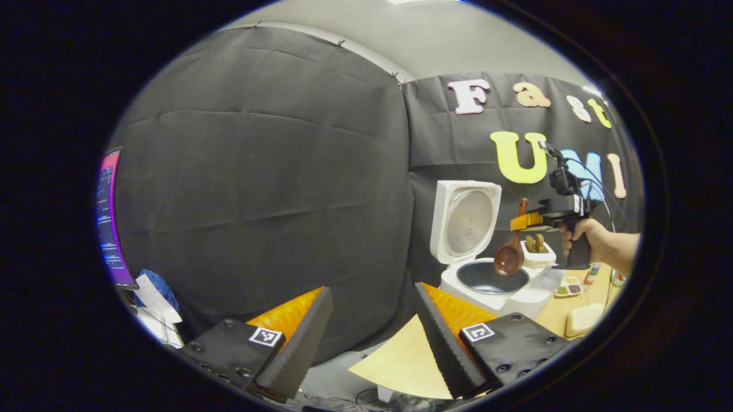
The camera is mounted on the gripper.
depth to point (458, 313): 8.8 centimetres
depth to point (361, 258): 89.2 centimetres
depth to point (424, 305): 11.0 centimetres
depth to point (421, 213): 111.6 centimetres
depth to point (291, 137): 60.5 centimetres
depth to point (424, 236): 110.7 centimetres
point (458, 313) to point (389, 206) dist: 95.1 centimetres
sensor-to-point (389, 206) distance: 103.4 centimetres
